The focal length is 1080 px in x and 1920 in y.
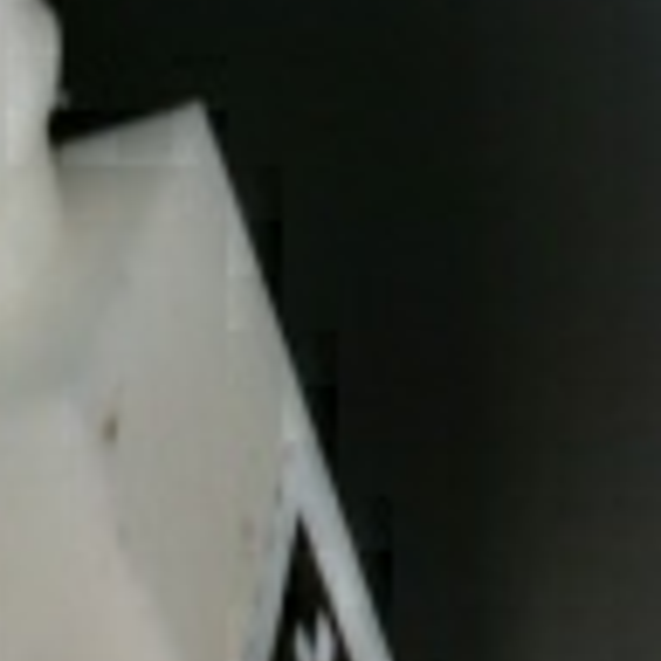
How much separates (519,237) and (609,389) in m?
0.013

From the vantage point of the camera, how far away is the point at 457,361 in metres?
0.110

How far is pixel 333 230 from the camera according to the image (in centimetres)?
10.9

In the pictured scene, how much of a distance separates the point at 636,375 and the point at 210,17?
0.152 feet

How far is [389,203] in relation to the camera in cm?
10.8

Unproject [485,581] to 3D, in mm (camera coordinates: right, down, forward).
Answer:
(17, 15, 116)

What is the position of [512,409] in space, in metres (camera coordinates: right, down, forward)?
(0.019, 0.005, 0.111)

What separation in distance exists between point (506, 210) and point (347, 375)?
0.063 feet

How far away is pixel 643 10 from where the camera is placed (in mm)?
100

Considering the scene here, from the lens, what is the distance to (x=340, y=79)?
105 mm

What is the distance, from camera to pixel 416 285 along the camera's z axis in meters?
0.109

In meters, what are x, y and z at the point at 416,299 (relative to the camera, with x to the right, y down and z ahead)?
(0.009, -0.002, 0.109)

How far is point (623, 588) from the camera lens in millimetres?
113

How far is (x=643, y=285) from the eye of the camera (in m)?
0.106

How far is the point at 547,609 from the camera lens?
11.5 cm
